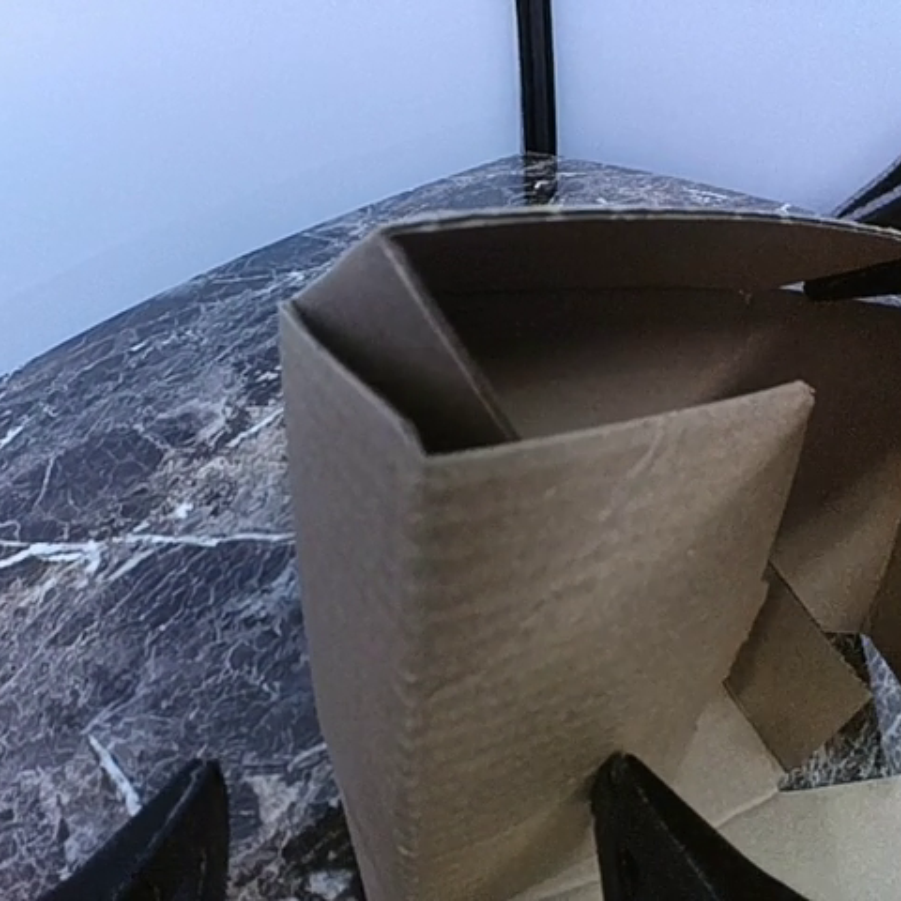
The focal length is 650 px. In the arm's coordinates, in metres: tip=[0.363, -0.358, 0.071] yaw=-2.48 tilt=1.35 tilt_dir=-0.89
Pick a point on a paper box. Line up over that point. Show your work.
Paper box: at (603, 470)
Going straight down, the gripper lands at: (418, 794)
Offset right in the picture ≈ 0.024 m
Offset up in the picture ≈ 0.007 m
Picture right, in the arm's axes = (cos(yaw), sin(yaw)) = (cos(-2.48), sin(-2.48)) = (-0.789, -0.614)
Picture up, in the arm's axes = (-sin(yaw), cos(yaw)) = (0.614, -0.789)
Move = offset right × picture right + offset up × picture up = 0.024 × (-0.789, -0.614) + 0.007 × (0.614, -0.789) = (-0.015, -0.020) m
Target = tip + move = (0.363, -0.358) + (-0.015, -0.020) = (0.348, -0.378) m
Distance to move = √((-0.015)² + (-0.020)²) = 0.025 m
Lined up to begin with (within 0.02 m)? 0.025 ≥ 0.02, so no
